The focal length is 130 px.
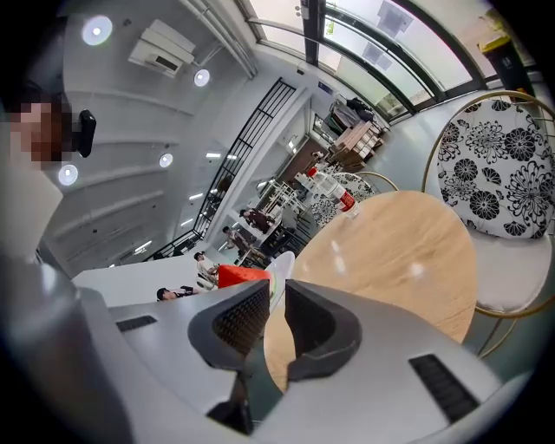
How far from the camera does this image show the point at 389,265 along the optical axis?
7.38 inches

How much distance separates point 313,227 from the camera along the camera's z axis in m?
2.786

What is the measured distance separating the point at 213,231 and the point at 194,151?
10.911 feet

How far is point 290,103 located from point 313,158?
2941 mm

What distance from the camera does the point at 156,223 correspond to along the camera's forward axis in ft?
15.077

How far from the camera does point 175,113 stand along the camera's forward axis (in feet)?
9.496

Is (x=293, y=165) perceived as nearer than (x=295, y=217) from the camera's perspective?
No

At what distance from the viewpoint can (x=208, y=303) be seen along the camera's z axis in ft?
0.200

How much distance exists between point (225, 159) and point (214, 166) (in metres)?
0.791

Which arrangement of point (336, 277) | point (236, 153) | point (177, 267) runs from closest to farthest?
point (336, 277)
point (177, 267)
point (236, 153)

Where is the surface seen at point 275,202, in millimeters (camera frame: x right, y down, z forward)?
(-89, -485, 4535)

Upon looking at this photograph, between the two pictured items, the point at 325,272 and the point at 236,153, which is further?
the point at 236,153

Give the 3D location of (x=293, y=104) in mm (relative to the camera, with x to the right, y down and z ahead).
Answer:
(467, -3337, 3195)

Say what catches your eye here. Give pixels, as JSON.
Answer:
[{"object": "plate", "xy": [282, 264]}, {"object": "wedge", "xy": [241, 276]}]

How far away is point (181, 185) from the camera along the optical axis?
4.487 meters

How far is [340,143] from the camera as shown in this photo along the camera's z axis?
2.447 meters

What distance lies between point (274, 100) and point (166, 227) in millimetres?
6843

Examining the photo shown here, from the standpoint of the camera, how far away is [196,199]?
5.249 m
